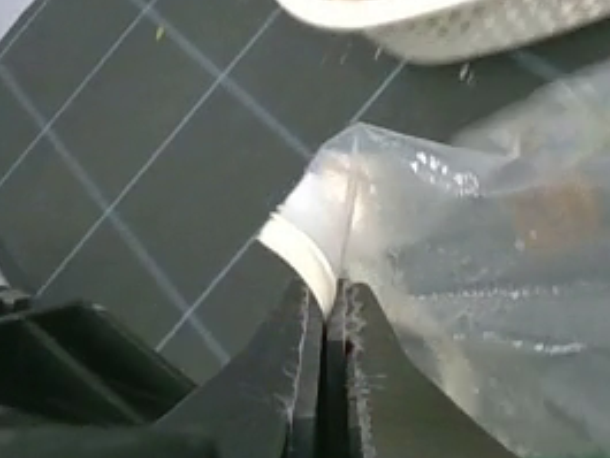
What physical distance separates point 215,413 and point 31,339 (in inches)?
5.35

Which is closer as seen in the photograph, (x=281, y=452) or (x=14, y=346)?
(x=281, y=452)

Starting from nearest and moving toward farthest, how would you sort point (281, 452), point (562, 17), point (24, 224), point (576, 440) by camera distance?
point (281, 452) → point (576, 440) → point (562, 17) → point (24, 224)

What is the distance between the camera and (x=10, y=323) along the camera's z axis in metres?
0.212

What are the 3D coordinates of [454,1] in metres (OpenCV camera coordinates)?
(0.062, -0.094, 0.364)

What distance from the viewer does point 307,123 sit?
50.1 cm

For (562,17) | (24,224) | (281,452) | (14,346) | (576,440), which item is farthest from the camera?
(24,224)

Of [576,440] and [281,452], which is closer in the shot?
[281,452]

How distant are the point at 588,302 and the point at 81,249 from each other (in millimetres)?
332

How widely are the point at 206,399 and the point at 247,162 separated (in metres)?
0.425

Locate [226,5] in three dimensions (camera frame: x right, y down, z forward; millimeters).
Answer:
(-49, -142, 570)

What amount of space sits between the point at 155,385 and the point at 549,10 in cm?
26.5

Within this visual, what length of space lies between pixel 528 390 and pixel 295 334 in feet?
0.729

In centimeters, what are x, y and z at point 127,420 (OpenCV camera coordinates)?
(-4.0, 4.3, 20.9)

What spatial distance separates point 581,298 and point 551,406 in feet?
0.143

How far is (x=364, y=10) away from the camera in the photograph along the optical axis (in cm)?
38.9

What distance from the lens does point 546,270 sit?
334 millimetres

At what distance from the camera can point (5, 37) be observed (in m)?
0.696

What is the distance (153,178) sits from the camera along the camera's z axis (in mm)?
551

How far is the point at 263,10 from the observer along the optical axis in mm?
552

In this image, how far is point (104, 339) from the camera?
0.230 meters

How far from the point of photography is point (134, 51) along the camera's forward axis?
23.77 inches
